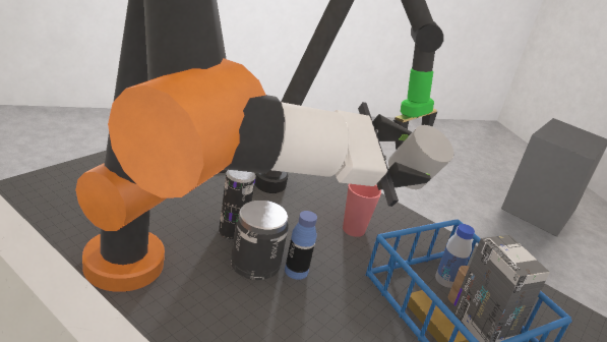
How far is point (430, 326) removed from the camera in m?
0.863

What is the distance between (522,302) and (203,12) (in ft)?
2.146

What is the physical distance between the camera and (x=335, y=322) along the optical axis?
2.792ft

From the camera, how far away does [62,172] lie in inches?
42.22

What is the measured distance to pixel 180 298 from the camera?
2.745 feet

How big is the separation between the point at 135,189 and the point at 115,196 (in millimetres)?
30

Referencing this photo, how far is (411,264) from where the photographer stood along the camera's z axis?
1003 mm

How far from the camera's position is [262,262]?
34.51 inches

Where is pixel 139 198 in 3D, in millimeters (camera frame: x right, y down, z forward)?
(-237, 40, 761)

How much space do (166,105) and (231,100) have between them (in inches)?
2.30

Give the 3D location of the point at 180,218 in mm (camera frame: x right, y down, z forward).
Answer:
(-237, 90, 1012)

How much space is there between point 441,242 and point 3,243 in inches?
37.69

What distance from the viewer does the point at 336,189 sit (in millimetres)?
1204

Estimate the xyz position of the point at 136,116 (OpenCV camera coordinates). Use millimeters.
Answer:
(-131, -43, 410)

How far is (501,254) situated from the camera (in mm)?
816

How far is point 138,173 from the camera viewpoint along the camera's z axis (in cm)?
43.4
